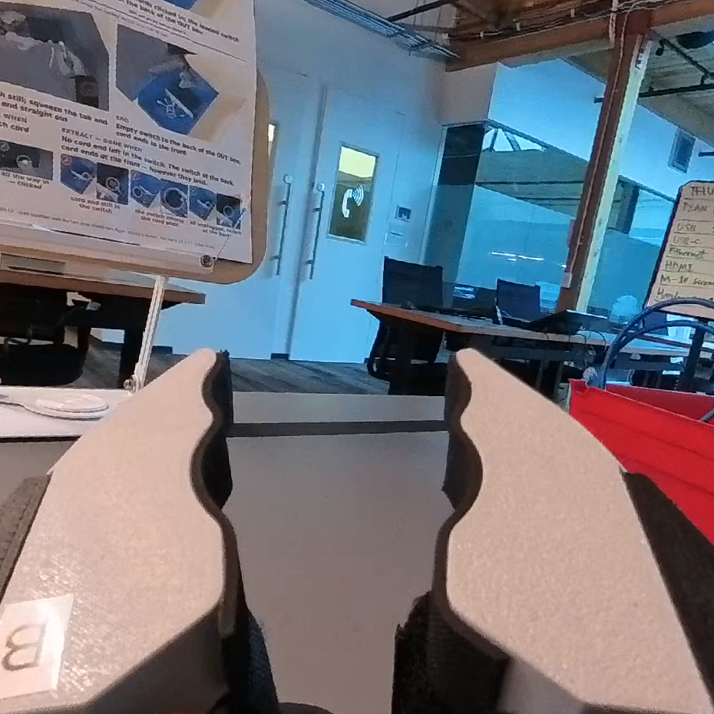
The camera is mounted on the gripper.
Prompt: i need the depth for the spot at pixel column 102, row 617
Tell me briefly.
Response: 67 mm from the camera.

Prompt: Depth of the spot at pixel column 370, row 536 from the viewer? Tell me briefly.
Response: 411 mm or so.

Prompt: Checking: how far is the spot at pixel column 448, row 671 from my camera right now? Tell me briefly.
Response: Roughly 72 mm.

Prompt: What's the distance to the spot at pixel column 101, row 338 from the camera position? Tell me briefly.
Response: That's 4872 mm.

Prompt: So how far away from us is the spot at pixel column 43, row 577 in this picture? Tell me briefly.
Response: About 72 mm from the camera.

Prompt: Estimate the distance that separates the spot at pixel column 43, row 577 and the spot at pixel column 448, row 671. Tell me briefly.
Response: They're about 50 mm apart.

